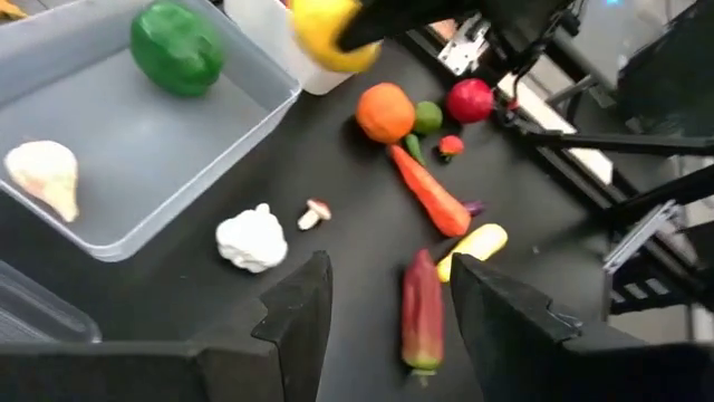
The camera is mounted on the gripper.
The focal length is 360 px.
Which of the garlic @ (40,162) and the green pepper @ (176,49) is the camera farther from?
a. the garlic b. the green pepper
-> b.
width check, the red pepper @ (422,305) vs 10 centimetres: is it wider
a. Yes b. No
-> b.
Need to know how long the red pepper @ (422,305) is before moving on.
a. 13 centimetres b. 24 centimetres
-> a.
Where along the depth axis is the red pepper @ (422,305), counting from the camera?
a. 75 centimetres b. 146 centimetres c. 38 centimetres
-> c.
